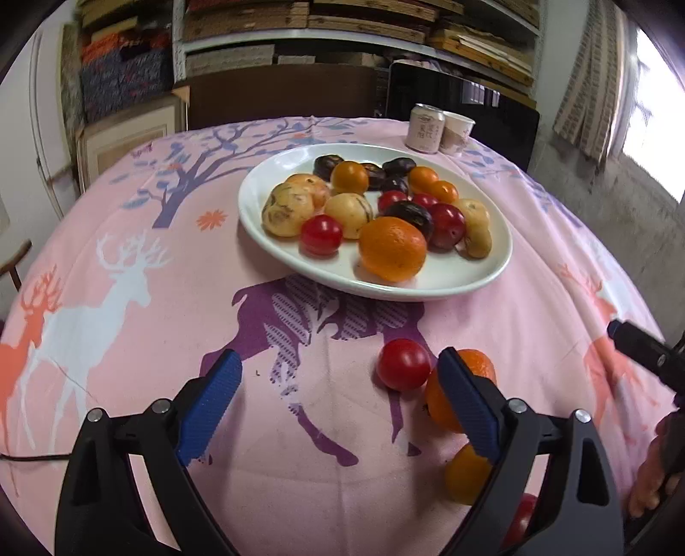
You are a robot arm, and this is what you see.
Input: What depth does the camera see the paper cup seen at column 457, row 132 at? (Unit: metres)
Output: 0.410
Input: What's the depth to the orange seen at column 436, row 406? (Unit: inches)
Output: 4.4
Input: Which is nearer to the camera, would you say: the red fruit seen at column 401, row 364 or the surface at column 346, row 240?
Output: red fruit seen at column 401, row 364
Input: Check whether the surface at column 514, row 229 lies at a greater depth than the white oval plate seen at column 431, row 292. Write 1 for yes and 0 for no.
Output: 1
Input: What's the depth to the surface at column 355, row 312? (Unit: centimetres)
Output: 17.6
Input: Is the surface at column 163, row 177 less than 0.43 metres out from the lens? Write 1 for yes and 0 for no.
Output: 1
